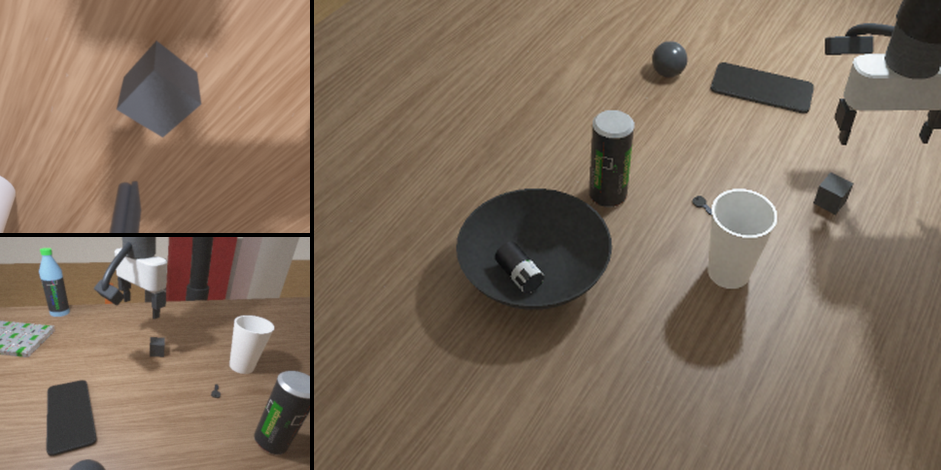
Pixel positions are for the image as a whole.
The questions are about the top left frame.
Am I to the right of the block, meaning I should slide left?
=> Yes
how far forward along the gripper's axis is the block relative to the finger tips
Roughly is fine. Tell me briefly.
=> Something like 69mm.
